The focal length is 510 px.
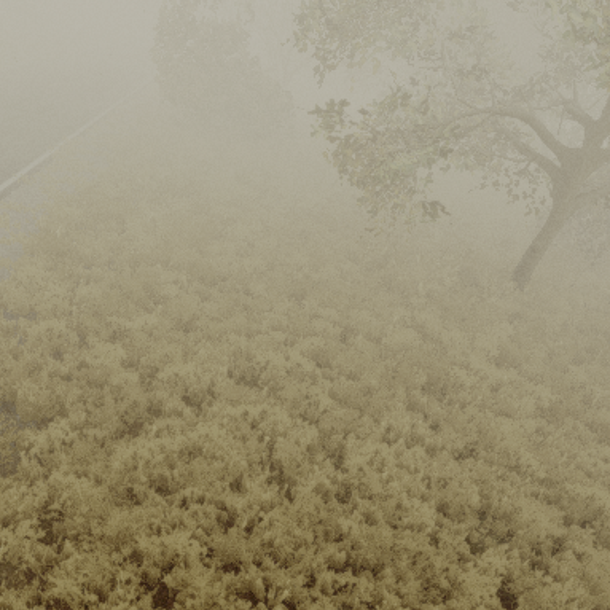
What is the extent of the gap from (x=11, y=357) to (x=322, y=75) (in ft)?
34.4

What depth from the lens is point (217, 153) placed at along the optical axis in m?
22.8

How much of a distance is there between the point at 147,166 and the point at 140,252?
7.39 meters

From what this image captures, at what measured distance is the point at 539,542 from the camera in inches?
268

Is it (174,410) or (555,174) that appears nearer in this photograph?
(174,410)

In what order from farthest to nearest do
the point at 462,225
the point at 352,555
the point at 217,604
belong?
1. the point at 462,225
2. the point at 352,555
3. the point at 217,604

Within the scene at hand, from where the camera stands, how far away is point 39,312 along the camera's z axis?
9.24 meters

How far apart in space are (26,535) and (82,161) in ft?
50.3

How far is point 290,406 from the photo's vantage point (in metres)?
8.04

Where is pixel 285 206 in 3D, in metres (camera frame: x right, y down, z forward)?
(-0.72, -3.22, 17.96)

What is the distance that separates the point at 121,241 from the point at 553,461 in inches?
409

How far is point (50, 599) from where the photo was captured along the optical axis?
4.81 metres

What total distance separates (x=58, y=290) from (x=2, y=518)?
509cm

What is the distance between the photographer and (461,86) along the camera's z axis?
1766 centimetres

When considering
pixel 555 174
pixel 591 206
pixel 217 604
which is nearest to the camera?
pixel 217 604

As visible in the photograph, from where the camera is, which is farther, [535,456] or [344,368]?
[344,368]

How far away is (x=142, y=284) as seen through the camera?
410 inches

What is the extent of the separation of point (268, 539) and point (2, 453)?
11.5 ft

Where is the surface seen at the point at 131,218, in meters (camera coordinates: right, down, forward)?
(-4.60, -2.19, 13.58)

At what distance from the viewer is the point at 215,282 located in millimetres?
12354

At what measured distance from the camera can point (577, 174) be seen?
13701mm

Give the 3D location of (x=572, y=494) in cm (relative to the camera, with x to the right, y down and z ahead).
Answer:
(389, 279, 740)

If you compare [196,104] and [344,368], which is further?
[196,104]
